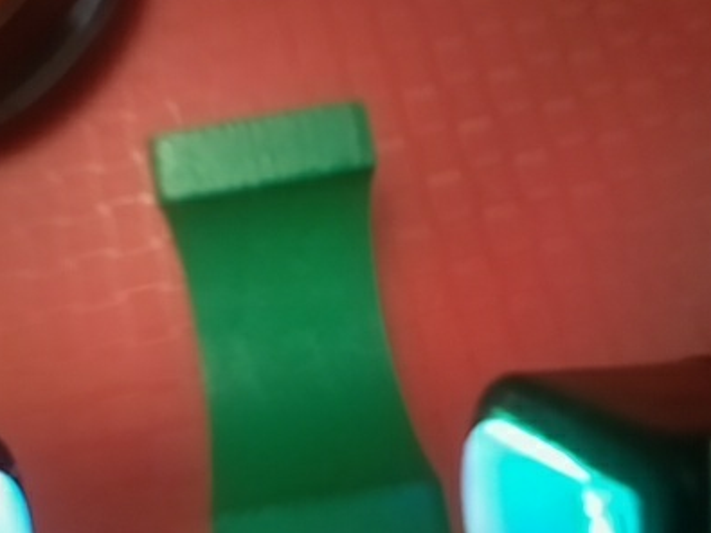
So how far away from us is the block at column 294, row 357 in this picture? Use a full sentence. Relative to the camera, the block at column 294, row 357 sits at a depth of 9.3 centimetres.
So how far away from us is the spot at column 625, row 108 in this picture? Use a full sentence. Relative to the camera, the spot at column 625, row 108 sits at a depth of 11.7 centimetres.
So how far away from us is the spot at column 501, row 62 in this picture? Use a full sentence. Relative to the camera, the spot at column 501, row 62 sits at a depth of 11.5 centimetres.
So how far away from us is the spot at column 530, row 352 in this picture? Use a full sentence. Relative to the camera, the spot at column 530, row 352 sits at a depth of 11.0 centimetres.
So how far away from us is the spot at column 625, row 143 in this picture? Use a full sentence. Relative to the camera, the spot at column 625, row 143 sits at a depth of 11.6 centimetres.
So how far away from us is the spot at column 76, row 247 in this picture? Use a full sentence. Relative to the camera, the spot at column 76, row 247 sits at a depth of 10.3 centimetres.
